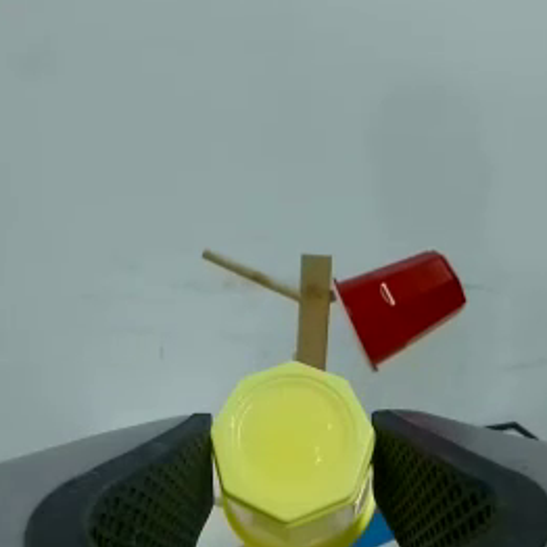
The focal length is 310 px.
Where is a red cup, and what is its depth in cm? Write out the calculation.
Pixel: (395, 301)
Endpoints: (387, 266), (421, 335)
Apparent size = √((421 - 387)² + (335 - 266)²) = 77 px
Real size ≈ 5.0 cm
Distance = focal length × real size / apparent size = 310 × 5.0 / 77 = 20.1 cm
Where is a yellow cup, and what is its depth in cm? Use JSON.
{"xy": [293, 439], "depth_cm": 8.4}
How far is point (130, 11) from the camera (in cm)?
44.6
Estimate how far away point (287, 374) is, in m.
0.10
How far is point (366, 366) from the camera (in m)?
0.49
